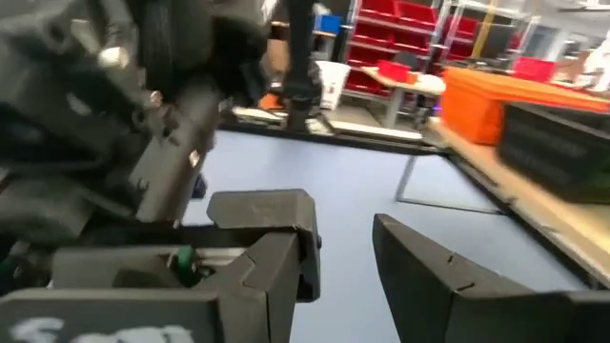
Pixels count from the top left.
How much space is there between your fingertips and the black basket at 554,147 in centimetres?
about 23.3 cm
